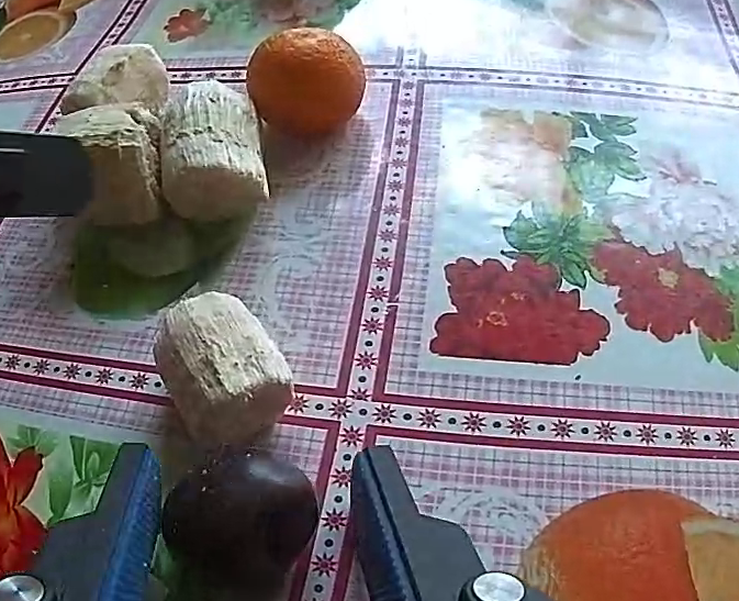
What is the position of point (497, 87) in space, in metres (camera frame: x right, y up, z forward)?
(0.043, 0.068, 0.208)

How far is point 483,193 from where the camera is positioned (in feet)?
0.59

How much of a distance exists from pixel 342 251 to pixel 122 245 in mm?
61

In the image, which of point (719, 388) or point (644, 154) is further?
point (644, 154)

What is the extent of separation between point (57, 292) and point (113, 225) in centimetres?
2.6

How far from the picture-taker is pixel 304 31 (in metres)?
0.19

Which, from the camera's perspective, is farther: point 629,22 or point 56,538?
point 629,22

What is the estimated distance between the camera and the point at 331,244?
0.17m

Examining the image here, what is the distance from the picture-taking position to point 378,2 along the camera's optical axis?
9.64 inches

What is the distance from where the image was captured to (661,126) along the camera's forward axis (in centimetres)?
19.3

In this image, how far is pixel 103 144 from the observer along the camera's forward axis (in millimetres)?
159

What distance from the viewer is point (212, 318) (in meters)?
0.13

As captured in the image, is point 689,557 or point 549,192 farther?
point 549,192

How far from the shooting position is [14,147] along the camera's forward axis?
126 millimetres

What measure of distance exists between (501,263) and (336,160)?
5.9 cm

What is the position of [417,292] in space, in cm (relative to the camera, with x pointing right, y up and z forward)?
(1.2, 0.2, 16.2)

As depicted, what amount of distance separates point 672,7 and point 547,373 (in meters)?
0.17

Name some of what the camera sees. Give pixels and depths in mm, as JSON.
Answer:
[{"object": "orange", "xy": [306, 80], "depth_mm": 184}, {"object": "dark round fruit", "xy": [241, 512], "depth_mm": 110}, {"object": "single pale chunk", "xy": [222, 369], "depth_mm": 125}]
